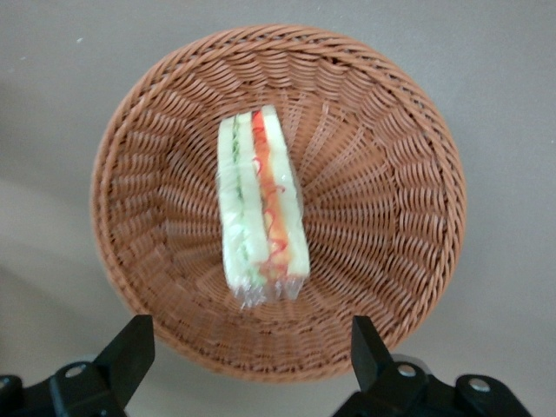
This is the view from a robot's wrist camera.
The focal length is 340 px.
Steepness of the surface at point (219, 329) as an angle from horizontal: 59 degrees
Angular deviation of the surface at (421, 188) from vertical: 31 degrees
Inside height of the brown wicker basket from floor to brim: 4.5 cm
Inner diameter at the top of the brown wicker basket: 27.4 cm
